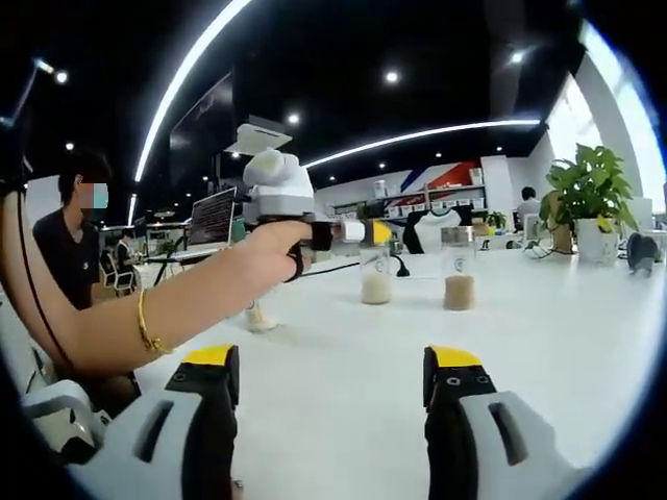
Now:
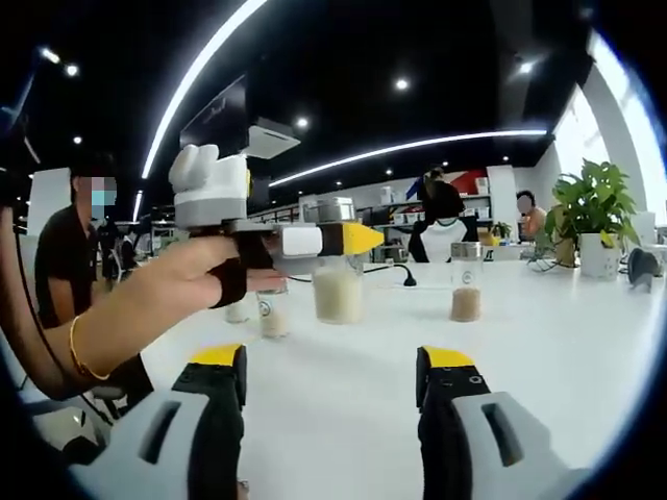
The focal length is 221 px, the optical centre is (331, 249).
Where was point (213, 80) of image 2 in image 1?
[202, 78]
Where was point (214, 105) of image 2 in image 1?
[202, 103]
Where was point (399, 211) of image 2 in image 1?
[394, 204]
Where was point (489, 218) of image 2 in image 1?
[484, 208]
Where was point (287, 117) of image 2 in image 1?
[278, 113]
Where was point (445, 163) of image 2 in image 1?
[438, 154]
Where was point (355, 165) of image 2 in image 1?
[349, 159]
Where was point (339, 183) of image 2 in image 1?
[332, 178]
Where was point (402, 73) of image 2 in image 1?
[393, 66]
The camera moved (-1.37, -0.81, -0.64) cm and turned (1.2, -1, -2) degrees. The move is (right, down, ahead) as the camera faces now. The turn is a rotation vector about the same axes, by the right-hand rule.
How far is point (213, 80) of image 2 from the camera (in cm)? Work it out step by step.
Match in image 1: (202, 78)
Lens distortion: too large to triangulate
Depth ≈ 182.3 cm
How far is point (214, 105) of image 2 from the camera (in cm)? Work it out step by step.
Match in image 1: (202, 103)
Lens distortion: too large to triangulate
Depth ≈ 73.4 cm
